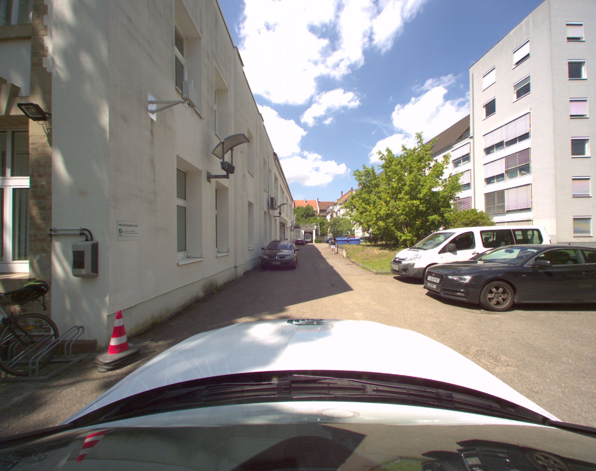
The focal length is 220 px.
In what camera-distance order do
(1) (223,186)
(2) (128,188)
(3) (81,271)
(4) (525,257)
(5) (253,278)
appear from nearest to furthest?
(3) (81,271) < (2) (128,188) < (4) (525,257) < (1) (223,186) < (5) (253,278)

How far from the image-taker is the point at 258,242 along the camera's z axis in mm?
12585

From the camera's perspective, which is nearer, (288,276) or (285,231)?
(288,276)

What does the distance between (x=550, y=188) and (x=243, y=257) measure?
24280 millimetres

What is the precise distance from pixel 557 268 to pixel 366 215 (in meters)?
13.0

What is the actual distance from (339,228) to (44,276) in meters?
61.3

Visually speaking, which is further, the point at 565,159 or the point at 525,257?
the point at 565,159

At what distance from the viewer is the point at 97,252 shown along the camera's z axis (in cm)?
308

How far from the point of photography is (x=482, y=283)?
4.62 meters

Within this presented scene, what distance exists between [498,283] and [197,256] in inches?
272

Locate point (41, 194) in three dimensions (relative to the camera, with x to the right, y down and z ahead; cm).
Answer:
(-467, -71, 400)

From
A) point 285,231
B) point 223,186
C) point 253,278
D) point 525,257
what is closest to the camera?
point 525,257

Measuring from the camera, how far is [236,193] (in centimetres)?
846

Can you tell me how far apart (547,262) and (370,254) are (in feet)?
35.6

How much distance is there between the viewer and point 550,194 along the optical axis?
17778 mm

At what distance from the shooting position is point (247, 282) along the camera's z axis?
7.83m

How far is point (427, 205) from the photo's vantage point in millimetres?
14379

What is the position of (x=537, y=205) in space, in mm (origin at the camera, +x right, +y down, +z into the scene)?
(19767, -2414, 18694)

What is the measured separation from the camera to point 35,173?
159 inches

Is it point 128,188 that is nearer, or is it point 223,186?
point 128,188

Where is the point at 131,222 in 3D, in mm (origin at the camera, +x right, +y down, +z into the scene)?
(-2637, -184, 3448)

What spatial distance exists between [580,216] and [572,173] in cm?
334

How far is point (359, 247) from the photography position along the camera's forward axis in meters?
17.7
